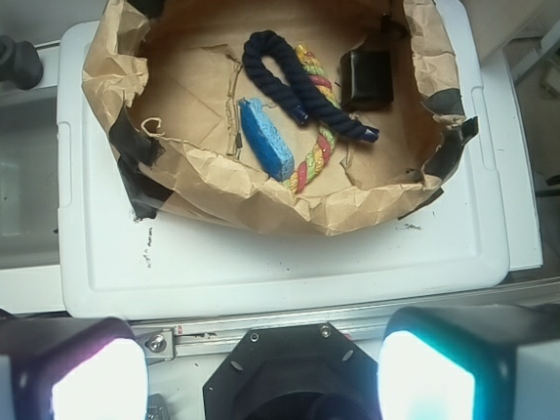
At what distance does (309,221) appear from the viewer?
174 mm

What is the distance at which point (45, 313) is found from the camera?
0.27m

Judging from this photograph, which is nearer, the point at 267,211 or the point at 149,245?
the point at 267,211

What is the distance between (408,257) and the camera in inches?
11.32

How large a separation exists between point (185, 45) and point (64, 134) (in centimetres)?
14.2

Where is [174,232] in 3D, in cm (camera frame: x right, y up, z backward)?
(-9.3, -2.0, -27.8)

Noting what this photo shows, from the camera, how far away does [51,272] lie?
0.28 m

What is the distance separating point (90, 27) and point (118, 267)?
24.0cm

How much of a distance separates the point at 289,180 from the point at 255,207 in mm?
105

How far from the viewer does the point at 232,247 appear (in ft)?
0.92

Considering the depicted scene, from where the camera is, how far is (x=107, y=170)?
0.924 ft

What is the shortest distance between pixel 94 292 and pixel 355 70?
299 mm

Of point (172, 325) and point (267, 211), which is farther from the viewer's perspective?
point (172, 325)

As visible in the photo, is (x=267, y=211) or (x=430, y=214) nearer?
(x=267, y=211)

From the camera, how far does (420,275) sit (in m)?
0.29

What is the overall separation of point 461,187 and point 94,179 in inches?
13.22

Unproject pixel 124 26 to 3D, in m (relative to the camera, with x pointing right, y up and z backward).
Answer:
(-0.101, 0.120, -0.200)

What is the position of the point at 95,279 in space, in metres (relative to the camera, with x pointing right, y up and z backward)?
(-0.164, -0.062, -0.269)

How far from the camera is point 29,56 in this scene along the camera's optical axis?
28.6 cm

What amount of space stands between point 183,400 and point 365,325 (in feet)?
0.56

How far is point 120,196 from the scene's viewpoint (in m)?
0.28
